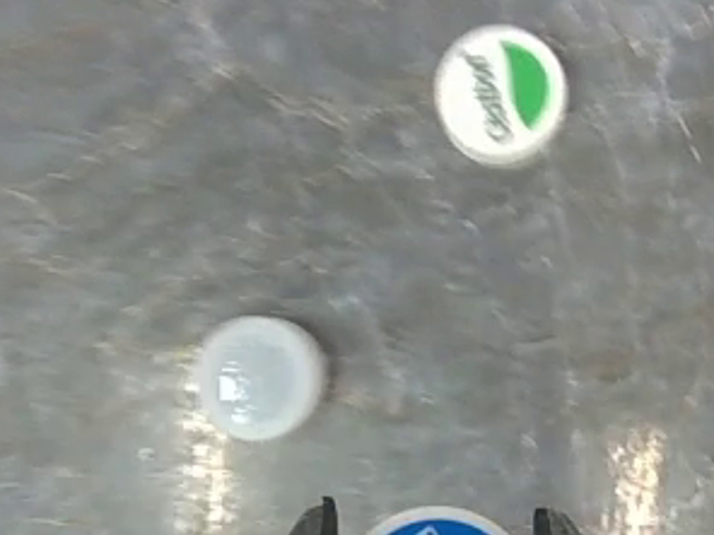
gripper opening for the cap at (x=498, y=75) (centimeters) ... 3
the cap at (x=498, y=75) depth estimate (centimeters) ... 23
